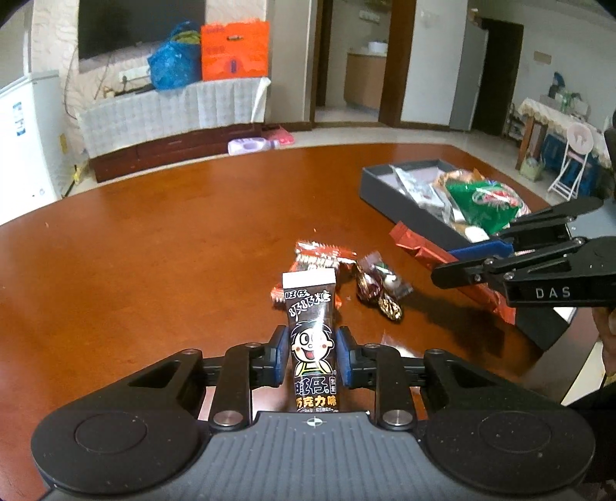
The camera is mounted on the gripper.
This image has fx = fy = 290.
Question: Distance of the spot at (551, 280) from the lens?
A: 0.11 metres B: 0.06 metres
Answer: A: 0.11 metres

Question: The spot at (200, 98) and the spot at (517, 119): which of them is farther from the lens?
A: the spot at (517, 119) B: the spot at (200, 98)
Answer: A: the spot at (517, 119)

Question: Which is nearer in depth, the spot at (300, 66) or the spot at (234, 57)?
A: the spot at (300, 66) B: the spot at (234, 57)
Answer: B: the spot at (234, 57)

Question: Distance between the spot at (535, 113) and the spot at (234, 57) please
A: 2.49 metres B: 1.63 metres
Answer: A: 2.49 metres

